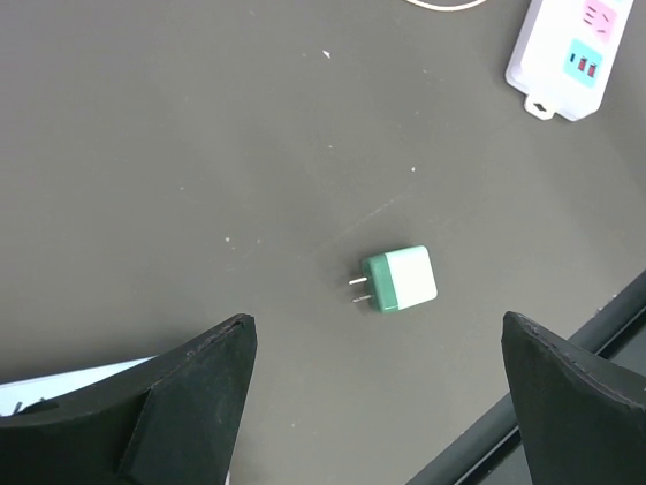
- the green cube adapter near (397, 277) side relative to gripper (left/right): Right
